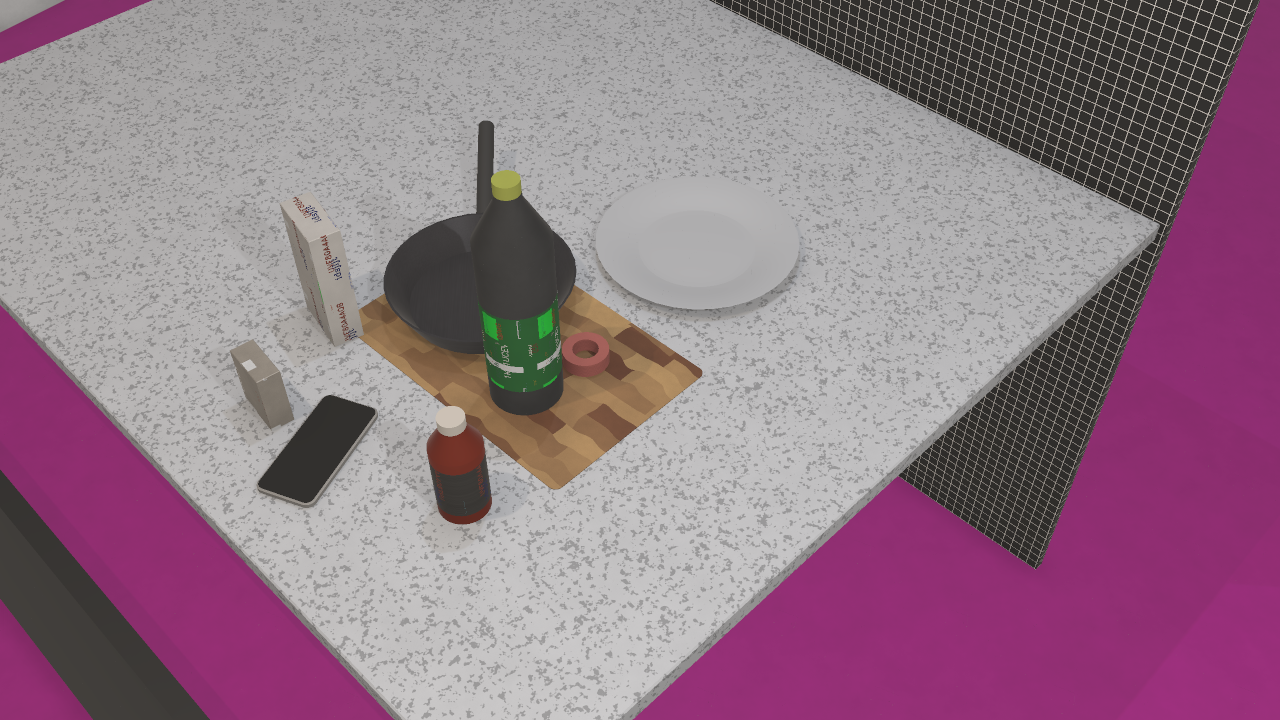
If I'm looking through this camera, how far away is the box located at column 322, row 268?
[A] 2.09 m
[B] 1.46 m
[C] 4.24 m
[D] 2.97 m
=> B
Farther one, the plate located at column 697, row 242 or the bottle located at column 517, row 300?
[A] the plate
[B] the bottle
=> A
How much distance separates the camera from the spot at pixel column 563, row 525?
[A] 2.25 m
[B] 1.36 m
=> B
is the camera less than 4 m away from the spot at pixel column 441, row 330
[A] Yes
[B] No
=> A
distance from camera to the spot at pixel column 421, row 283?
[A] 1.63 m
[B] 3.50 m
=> A
